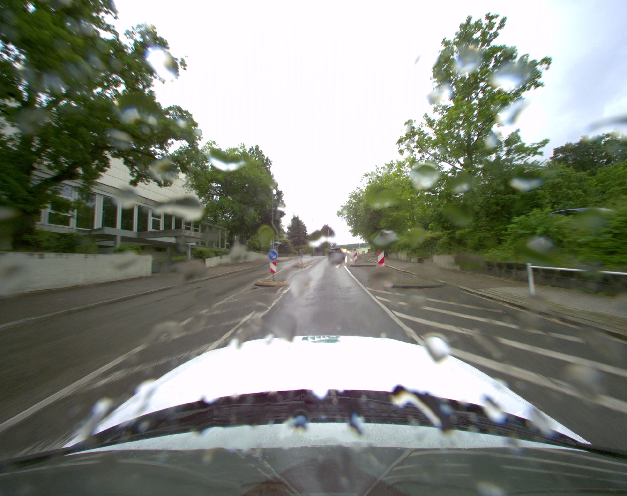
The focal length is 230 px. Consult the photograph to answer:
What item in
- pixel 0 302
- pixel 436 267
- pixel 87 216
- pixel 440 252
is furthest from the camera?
pixel 87 216

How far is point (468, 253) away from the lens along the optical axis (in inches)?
475

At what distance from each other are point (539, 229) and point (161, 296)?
507 inches

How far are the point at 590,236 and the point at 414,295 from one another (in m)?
4.92

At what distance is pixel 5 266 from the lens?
772 centimetres

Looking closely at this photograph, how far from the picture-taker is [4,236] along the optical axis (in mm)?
14259

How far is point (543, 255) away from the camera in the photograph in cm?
762

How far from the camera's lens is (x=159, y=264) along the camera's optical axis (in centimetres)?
2037

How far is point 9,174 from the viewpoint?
323 inches

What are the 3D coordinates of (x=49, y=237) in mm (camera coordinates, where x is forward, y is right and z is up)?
(9824, -11235, 374)

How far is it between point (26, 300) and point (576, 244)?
17127mm

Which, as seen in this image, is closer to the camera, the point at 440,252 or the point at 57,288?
the point at 57,288

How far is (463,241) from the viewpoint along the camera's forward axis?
13.4m

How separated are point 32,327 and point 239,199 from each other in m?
21.0

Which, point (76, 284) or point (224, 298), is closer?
point (224, 298)

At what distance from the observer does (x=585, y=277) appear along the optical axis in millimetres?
6266

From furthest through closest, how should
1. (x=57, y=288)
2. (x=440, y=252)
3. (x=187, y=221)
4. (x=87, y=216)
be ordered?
(x=187, y=221) > (x=87, y=216) > (x=440, y=252) > (x=57, y=288)

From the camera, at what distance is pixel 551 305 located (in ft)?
17.0

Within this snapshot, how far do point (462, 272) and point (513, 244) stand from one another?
2.28 m

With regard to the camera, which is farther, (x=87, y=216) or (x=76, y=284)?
(x=87, y=216)

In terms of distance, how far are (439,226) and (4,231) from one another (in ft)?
85.5

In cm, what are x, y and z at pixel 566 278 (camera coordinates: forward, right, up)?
(673, 714, -89)

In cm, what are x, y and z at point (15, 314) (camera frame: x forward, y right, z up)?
(556, -716, -160)
